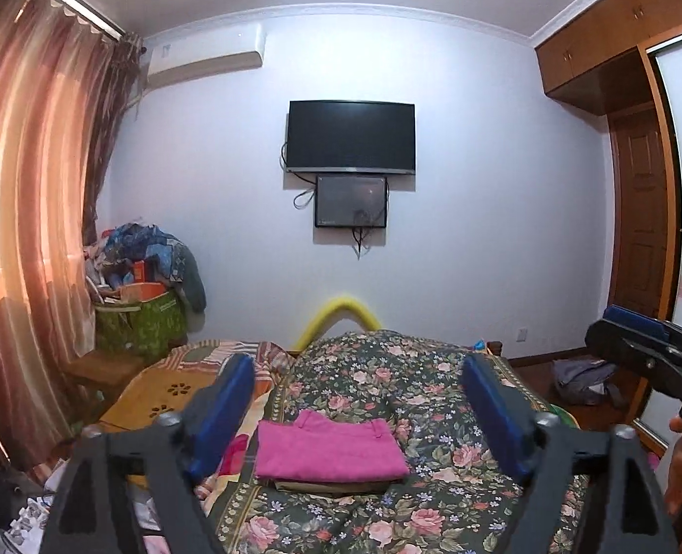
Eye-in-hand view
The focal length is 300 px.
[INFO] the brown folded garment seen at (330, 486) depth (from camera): 0.42 metres.
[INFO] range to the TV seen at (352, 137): 1.56 metres.
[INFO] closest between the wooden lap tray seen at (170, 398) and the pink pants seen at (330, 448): The pink pants.
